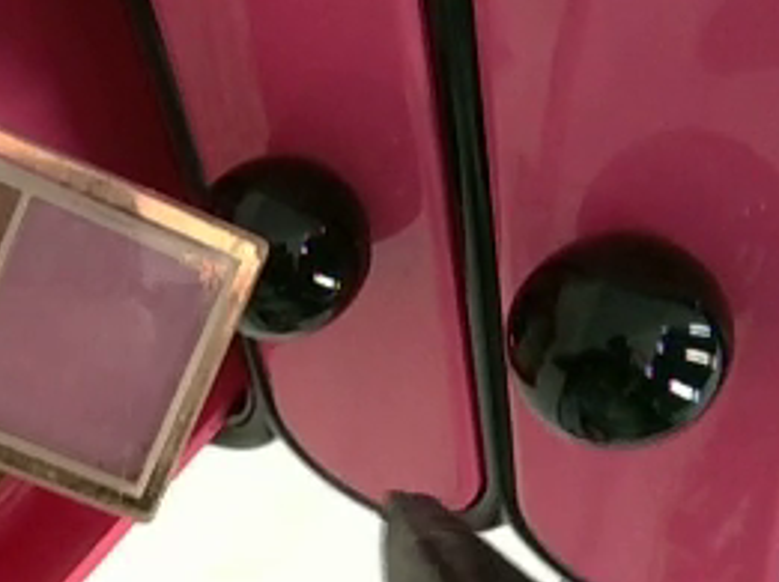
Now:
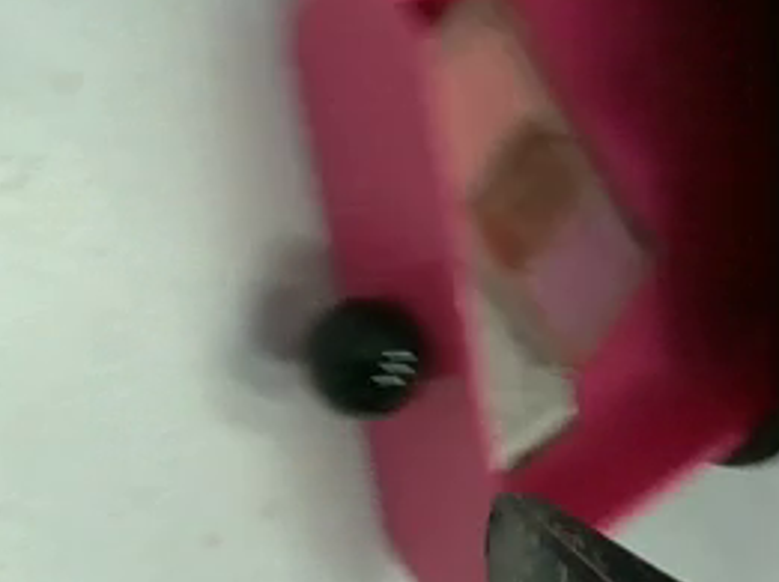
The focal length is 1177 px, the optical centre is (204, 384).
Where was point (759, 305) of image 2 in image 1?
hidden
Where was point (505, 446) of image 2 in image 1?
out of view
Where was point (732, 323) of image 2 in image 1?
hidden
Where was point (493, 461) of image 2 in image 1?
out of view
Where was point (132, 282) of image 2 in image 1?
out of view
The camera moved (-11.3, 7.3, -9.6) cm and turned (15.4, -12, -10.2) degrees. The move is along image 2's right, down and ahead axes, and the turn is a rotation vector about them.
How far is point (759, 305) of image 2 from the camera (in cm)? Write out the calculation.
Match in image 1: hidden, so can't triangulate
Depth by eye ≈ 36.2 cm
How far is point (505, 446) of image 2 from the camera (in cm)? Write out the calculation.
Match in image 1: out of view, so can't triangulate
Depth by eye ≈ 33.3 cm
